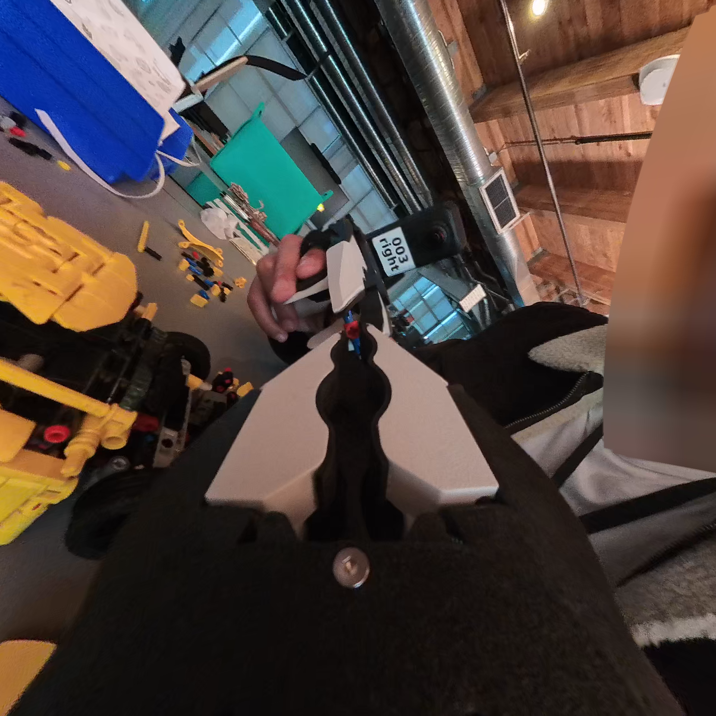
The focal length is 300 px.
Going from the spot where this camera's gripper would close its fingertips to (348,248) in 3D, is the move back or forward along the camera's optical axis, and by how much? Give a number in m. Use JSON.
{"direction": "forward", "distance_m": 0.031}

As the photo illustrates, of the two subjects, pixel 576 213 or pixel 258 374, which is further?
pixel 576 213

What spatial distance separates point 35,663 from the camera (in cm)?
8.6

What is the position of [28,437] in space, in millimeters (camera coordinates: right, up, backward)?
(-100, -24, -91)

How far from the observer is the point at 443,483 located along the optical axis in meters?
0.067

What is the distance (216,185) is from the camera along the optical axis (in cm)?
101.7

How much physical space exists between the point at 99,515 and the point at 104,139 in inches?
16.26

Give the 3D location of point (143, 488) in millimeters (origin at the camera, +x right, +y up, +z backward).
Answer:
(-79, -48, -110)

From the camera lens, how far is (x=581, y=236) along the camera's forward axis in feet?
12.492

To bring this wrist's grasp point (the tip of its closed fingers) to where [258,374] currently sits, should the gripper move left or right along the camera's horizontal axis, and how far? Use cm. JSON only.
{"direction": "left", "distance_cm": 10.9}

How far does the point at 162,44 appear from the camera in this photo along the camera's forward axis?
4.865 metres

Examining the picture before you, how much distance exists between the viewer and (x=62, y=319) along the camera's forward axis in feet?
0.301

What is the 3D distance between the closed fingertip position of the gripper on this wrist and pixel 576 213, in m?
4.291

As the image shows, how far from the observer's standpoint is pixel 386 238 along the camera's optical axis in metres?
0.274

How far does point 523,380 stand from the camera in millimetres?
361

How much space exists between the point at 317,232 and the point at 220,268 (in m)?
0.306

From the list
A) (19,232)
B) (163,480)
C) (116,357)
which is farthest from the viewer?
(116,357)

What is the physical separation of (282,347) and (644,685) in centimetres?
29.5

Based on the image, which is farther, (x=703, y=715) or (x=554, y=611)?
(x=703, y=715)

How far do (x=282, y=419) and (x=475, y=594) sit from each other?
0.057 meters

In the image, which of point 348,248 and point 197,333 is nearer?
point 348,248

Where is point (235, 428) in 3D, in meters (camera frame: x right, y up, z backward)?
(-0.033, -0.019, -0.081)

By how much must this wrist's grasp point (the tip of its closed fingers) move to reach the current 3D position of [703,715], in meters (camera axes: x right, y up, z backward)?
(0.193, -0.214, -0.015)

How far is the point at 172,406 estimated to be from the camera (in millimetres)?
157

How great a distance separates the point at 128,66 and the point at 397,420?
1.920 ft

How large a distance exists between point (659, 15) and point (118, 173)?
3.485m

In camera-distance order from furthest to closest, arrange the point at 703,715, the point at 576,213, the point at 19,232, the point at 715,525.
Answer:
1. the point at 576,213
2. the point at 715,525
3. the point at 703,715
4. the point at 19,232
